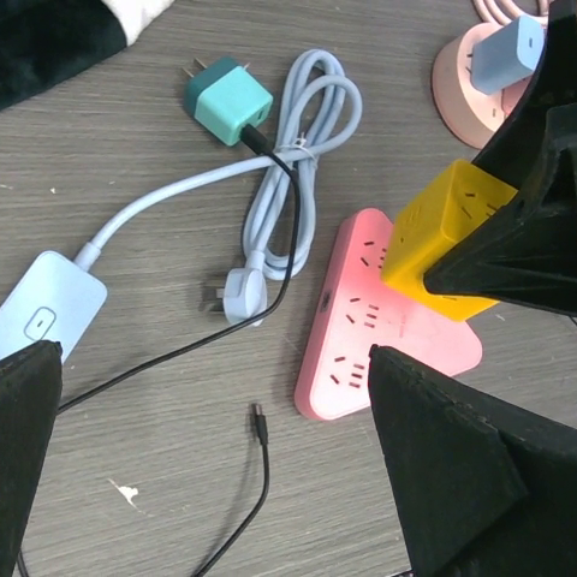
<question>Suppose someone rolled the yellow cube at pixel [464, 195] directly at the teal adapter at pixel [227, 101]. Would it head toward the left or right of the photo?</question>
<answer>left</answer>
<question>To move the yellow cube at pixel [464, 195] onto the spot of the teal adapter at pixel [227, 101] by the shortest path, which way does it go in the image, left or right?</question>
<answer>left</answer>
